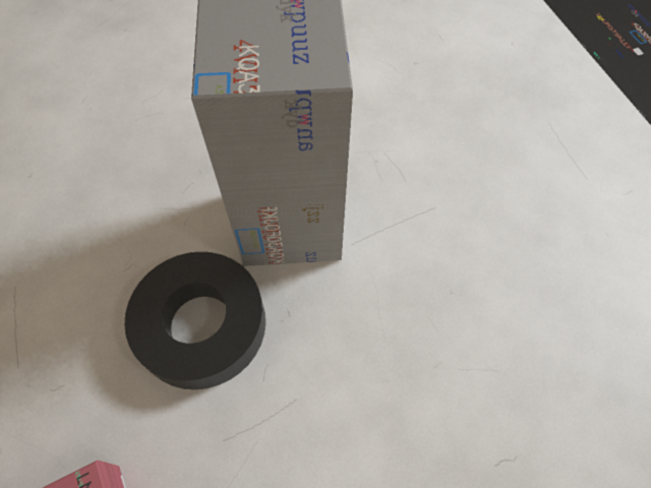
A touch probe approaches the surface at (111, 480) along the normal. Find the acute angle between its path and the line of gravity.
90°
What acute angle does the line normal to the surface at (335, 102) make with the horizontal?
0°
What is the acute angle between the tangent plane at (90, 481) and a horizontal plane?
0°
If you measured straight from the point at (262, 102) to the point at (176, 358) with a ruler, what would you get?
13 centimetres
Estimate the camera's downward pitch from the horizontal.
62°
